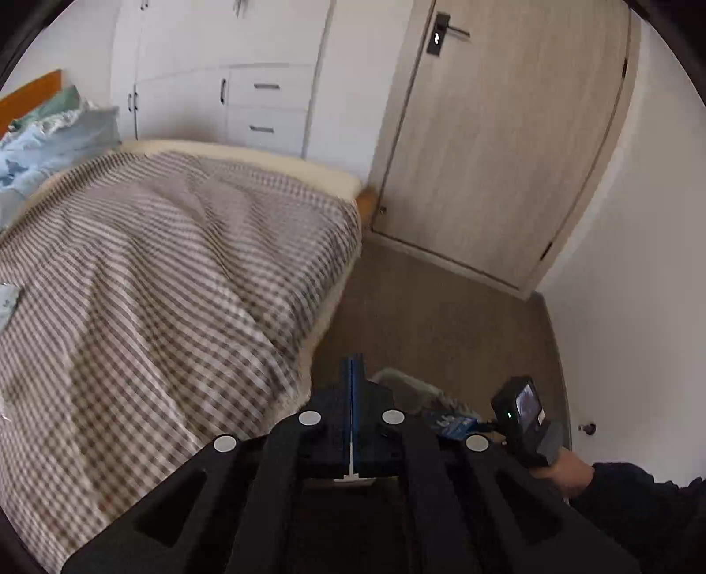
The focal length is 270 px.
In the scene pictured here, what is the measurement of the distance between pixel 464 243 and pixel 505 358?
523 millimetres

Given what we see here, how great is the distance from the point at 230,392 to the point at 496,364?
92.3 cm

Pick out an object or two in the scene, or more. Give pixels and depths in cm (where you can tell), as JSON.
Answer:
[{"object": "checked cover", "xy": [168, 274], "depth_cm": 28.2}, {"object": "clear wrapper", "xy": [9, 300]}, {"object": "blue box", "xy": [455, 425]}, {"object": "bin", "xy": [399, 380], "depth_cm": 54.5}, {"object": "door", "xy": [499, 146], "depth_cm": 79.3}]

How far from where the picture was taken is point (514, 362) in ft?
2.887

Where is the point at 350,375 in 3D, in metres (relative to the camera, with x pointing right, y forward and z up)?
(0.000, 0.108, -0.032)

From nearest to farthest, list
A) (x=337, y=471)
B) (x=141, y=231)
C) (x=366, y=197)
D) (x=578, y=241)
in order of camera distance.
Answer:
1. (x=337, y=471)
2. (x=141, y=231)
3. (x=366, y=197)
4. (x=578, y=241)

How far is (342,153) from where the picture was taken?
1005mm

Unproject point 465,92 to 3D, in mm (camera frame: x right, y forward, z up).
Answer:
(412, 702, 728)

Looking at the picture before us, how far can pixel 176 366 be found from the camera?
0.685ft

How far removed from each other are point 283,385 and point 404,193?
0.989 metres

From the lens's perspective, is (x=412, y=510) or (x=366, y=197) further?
(x=366, y=197)

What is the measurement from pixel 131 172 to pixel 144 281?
1.446 ft

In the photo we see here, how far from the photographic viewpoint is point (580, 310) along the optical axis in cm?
81.7

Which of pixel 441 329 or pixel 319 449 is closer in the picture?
pixel 319 449

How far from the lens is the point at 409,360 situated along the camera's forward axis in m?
0.820

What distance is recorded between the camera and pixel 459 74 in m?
0.659

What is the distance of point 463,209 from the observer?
1015mm

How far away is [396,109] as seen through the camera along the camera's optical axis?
0.820 meters
